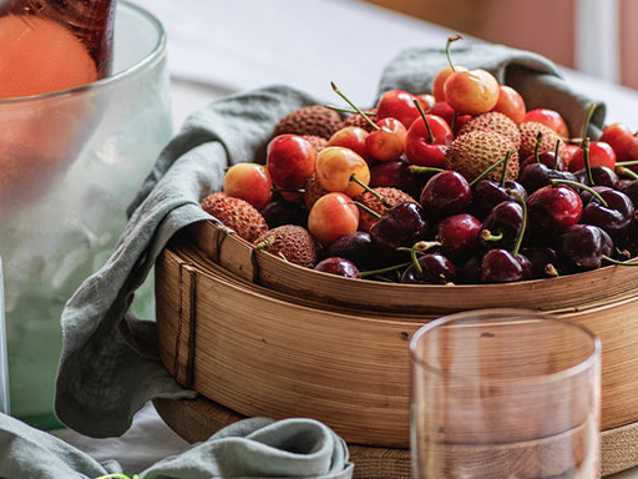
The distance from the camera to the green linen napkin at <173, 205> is 75.3 centimeters.
